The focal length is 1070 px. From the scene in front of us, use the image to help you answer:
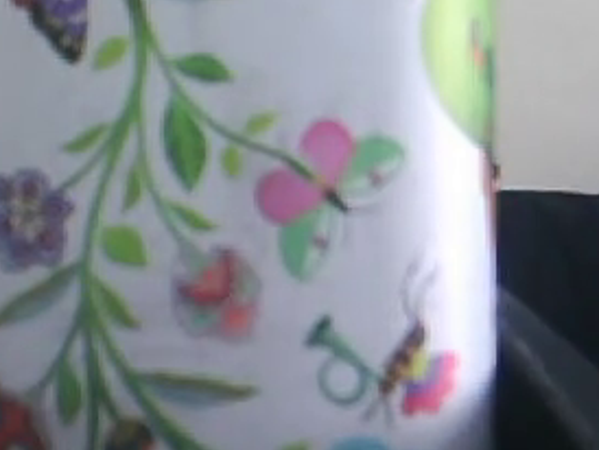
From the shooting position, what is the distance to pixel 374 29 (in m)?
0.088

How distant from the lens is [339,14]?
8.7cm

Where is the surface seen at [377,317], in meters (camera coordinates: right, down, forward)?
(0.006, 0.007, 0.088)

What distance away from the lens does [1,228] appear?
8.5 cm

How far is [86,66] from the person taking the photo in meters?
0.084

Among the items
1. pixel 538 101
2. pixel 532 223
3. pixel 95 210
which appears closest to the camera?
pixel 95 210

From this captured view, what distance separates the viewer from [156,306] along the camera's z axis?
0.084 metres

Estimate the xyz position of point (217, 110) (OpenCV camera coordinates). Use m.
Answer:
(-0.006, -0.009, 0.084)

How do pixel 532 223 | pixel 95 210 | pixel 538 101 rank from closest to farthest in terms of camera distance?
pixel 95 210
pixel 532 223
pixel 538 101

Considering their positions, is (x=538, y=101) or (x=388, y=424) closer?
(x=388, y=424)

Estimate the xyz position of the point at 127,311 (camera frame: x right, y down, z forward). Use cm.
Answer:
(-1.3, 0.7, 8.3)

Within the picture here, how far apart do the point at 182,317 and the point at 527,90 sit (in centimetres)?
40.0

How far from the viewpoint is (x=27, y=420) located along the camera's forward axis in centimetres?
8.4

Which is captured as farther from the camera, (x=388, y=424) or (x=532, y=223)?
(x=532, y=223)

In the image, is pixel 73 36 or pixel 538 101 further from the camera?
pixel 538 101

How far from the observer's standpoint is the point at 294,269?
85mm

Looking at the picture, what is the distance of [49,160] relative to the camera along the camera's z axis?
8.4 cm

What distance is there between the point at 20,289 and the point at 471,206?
38mm

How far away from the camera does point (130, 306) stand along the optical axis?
0.083m
